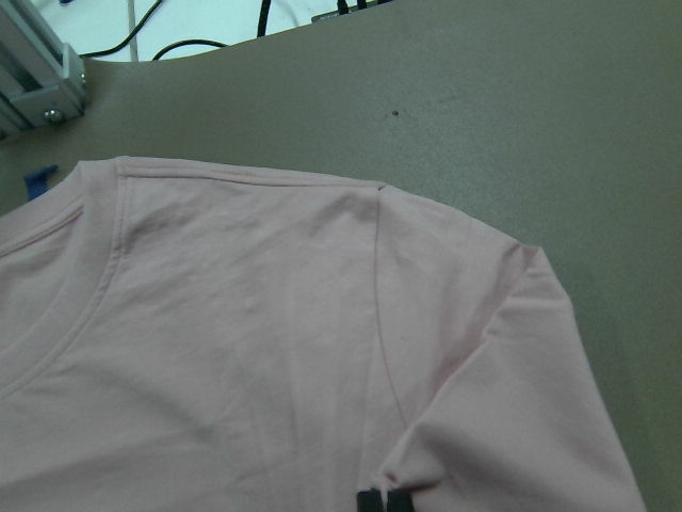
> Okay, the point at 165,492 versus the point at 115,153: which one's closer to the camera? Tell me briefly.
The point at 165,492.
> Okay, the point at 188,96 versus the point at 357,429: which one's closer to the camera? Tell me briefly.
The point at 357,429.
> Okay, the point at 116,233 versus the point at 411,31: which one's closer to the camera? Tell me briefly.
The point at 116,233.
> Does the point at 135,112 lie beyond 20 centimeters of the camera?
Yes
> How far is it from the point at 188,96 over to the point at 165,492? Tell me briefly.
Around 19.8 centimeters.
